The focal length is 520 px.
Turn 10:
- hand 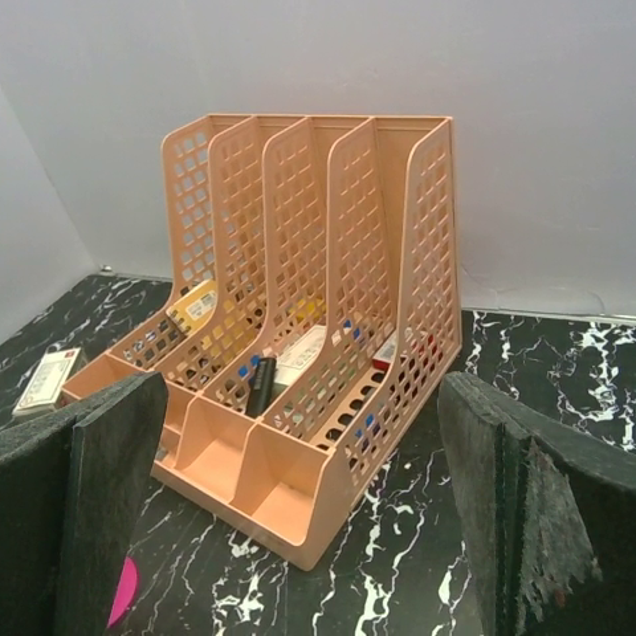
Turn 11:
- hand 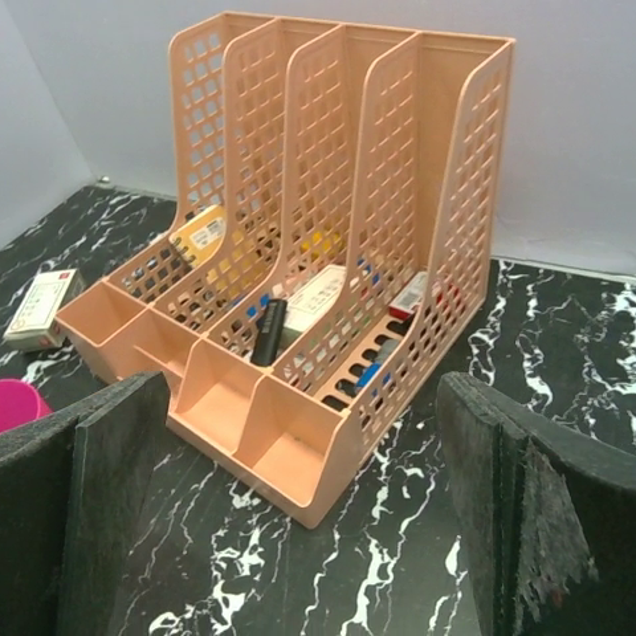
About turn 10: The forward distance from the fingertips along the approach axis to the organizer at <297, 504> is 0.099 m.
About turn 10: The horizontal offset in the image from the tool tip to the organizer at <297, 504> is 0.017 m to the left.
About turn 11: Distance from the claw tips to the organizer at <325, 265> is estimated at 0.448 m.
